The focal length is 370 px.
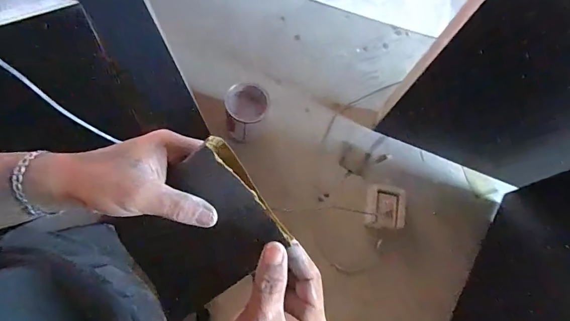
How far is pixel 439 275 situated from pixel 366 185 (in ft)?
1.324

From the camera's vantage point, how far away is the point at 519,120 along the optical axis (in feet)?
4.185

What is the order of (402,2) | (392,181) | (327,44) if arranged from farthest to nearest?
(402,2)
(327,44)
(392,181)

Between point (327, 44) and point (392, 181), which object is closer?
point (392, 181)

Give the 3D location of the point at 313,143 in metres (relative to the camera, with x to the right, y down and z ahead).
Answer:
(0.116, -0.071, 1.509)

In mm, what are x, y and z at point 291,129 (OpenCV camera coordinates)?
(26, -128, 1524)

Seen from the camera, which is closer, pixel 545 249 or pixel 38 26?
pixel 38 26

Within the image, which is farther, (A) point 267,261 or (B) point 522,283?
(B) point 522,283

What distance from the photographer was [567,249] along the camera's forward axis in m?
1.134

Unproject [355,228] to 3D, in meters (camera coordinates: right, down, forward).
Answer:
(0.260, 0.251, 1.359)

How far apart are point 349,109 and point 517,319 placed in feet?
3.090

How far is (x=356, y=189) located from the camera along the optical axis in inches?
55.45

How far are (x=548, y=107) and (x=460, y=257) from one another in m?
0.579

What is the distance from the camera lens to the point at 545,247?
1.191m

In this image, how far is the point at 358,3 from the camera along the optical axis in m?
2.006

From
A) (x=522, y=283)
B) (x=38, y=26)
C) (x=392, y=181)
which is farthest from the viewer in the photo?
(x=392, y=181)

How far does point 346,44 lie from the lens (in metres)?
1.699

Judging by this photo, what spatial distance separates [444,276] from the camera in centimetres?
129.0

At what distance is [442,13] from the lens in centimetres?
196.4

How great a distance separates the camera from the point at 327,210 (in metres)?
1.359

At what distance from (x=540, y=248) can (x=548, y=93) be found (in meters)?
0.504

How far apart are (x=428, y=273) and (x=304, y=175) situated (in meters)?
0.564

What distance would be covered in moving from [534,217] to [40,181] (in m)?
1.446
